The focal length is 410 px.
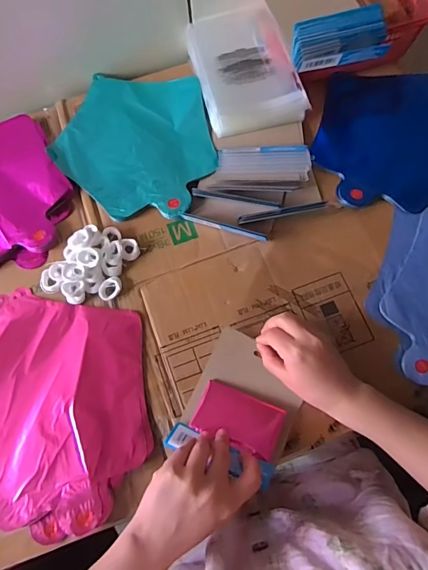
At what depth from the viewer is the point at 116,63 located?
0.634 metres

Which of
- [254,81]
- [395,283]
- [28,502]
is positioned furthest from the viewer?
[254,81]

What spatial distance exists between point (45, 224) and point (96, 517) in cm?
35.6

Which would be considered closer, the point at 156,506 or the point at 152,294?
the point at 156,506

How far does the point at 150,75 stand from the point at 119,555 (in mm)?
657

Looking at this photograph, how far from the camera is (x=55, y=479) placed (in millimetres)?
435

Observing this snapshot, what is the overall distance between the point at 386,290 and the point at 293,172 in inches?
7.51

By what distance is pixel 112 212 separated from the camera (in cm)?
54.5

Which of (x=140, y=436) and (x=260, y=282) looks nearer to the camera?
(x=140, y=436)

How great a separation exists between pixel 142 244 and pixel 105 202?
8.1 cm

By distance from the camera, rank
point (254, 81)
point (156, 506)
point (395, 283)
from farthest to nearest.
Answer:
point (254, 81)
point (395, 283)
point (156, 506)

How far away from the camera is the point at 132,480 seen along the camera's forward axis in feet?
1.454

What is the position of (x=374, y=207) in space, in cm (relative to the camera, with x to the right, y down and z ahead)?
(21.1, -10.1, 53.5)

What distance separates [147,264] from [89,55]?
0.351 m

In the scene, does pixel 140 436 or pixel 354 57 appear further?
pixel 354 57

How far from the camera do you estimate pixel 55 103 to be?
0.630 m

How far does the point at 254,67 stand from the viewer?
0.589 m

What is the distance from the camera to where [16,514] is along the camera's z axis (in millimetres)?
420

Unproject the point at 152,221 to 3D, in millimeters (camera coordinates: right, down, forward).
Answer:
(-81, -84, 538)

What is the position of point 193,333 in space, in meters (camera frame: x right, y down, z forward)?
(-0.024, 0.059, 0.489)

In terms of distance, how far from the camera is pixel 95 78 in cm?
63.1

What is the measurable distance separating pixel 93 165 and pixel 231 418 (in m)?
0.387

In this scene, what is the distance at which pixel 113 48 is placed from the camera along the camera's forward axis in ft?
2.043
